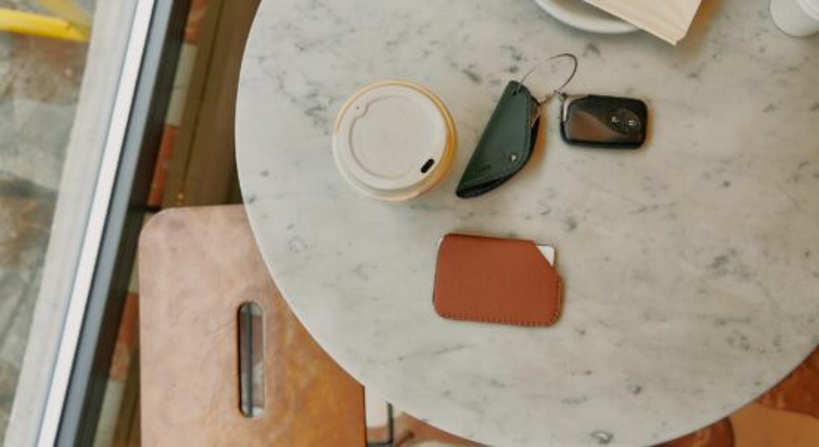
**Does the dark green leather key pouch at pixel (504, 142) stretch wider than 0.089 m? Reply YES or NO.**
NO

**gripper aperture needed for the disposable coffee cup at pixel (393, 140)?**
The disposable coffee cup at pixel (393, 140): about 0.089 m.

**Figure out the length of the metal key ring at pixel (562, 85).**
Around 0.055 m long.

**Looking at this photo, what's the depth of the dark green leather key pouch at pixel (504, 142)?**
Close to 0.840 m.

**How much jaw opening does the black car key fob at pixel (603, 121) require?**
I'd put it at 0.038 m.

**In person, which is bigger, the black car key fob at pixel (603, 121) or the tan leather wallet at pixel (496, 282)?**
The tan leather wallet comes out bigger.

